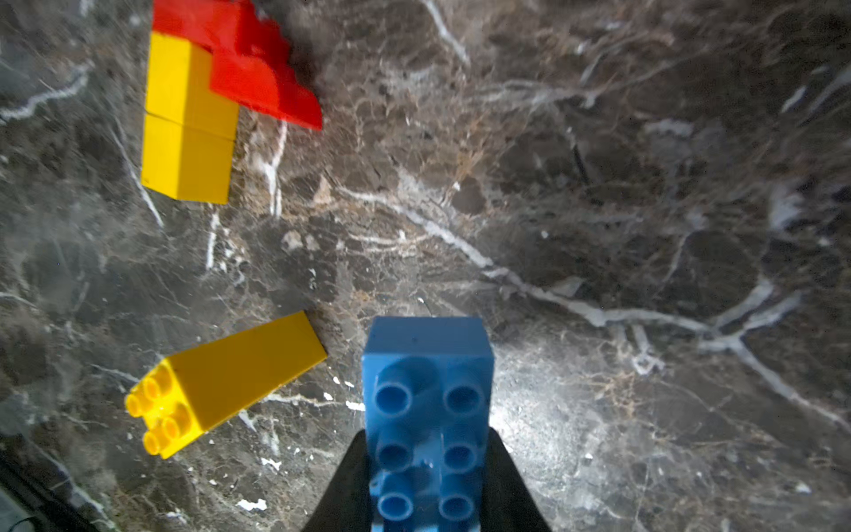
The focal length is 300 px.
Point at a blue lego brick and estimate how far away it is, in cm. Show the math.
Position in the image: (427, 357)
Edges: (366, 424), (487, 424)
Span in pixels = 487 - 366 = 121 px
Actual span ≈ 3.0 cm
Depth = focal length × actual span / span in pixels = 300 × 3.0 / 121 = 7.4 cm
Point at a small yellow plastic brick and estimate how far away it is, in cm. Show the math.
Position in the image: (214, 379)
Edges: (202, 345), (242, 409)
Span in pixels = √((242 - 202)² + (409 - 345)²) = 75 px
Actual span ≈ 3.1 cm
Depth = focal length × actual span / span in pixels = 300 × 3.1 / 75 = 12.4 cm
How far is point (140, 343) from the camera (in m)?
0.252
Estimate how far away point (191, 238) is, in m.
0.215
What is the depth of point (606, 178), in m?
0.125
